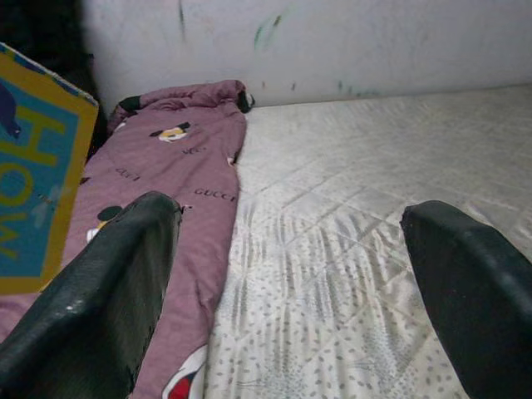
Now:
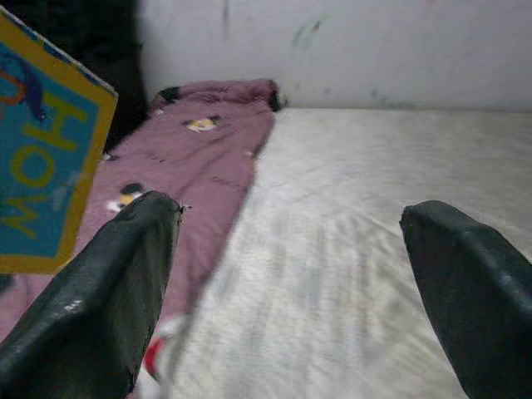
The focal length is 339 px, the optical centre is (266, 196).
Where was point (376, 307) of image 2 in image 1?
[396, 306]
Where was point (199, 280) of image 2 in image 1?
[210, 305]
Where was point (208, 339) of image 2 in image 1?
[231, 368]
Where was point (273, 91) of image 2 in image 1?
[240, 91]
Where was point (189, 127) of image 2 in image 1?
[158, 138]
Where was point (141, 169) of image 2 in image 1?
[116, 189]
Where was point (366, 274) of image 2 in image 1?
[377, 272]
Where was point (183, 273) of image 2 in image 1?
[191, 300]
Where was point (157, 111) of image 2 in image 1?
[119, 124]
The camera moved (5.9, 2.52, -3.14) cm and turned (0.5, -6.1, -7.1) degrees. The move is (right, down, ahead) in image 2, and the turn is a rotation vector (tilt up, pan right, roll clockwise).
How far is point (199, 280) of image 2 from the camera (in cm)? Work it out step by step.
Match in image 1: (210, 305)
Lens distortion: small
With the camera's turn undone = (210, 305) rotated by (-0.5, 6.1, 7.1) degrees = (233, 301)
Disparity in x = 233 - 199 = 34 px
Pixels from centre = 233 - 266 = -33 px
Depth = (focal length × move right - pixels from centre × move ahead) / disparity = (339 × 5.9 - (-33) × (-3.14)) / 34 = (2000.1 - 103.62) / 34 = 1896.48 / 34 = 55.8 cm
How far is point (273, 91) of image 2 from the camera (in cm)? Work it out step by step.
Match in image 1: (240, 91)
Lens distortion: small
With the camera's turn undone = (240, 91) rotated by (-0.5, 6.1, 7.1) degrees = (289, 94)
Disparity in x = 289 - 273 = 16 px
Pixels from centre = 289 - 266 = 23 px
Depth = (focal length × move right - pixels from centre × move ahead) / disparity = (339 × 5.9 - 23 × (-3.14)) / 16 = (2000.1 - (-72.22)) / 16 = 2072.32 / 16 = 129.5 cm
